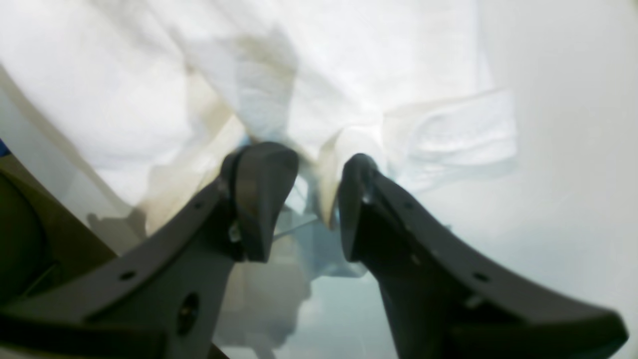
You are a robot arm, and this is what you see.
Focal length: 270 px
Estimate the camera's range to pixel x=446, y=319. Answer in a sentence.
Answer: From the viewpoint of this photo, pixel x=446, y=319 is 5.7 centimetres away.
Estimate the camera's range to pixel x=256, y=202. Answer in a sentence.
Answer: From the viewpoint of this photo, pixel x=256, y=202 is 8.5 centimetres away.
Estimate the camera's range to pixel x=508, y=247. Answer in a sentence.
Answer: From the viewpoint of this photo, pixel x=508, y=247 is 16.6 centimetres away.
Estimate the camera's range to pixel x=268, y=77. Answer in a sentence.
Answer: From the viewpoint of this photo, pixel x=268, y=77 is 12.2 centimetres away.
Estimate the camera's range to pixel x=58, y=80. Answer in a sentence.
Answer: From the viewpoint of this photo, pixel x=58, y=80 is 12.4 centimetres away.
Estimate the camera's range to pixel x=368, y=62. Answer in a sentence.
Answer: From the viewpoint of this photo, pixel x=368, y=62 is 12.0 centimetres away.
